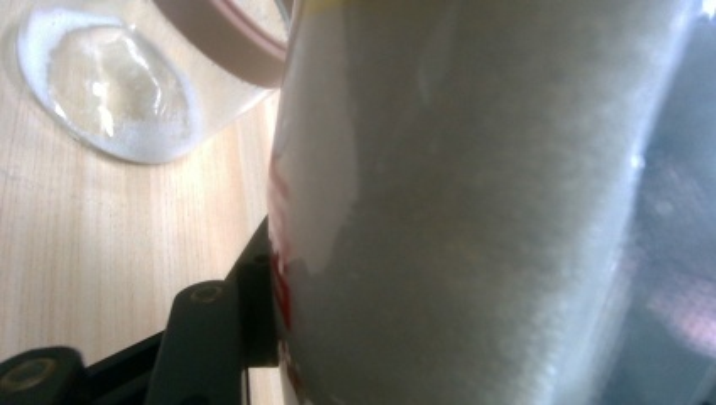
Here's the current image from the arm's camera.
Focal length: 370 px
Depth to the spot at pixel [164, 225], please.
0.166 m
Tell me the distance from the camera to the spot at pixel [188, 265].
0.168 m
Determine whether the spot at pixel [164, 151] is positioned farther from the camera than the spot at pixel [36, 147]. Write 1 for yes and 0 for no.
1
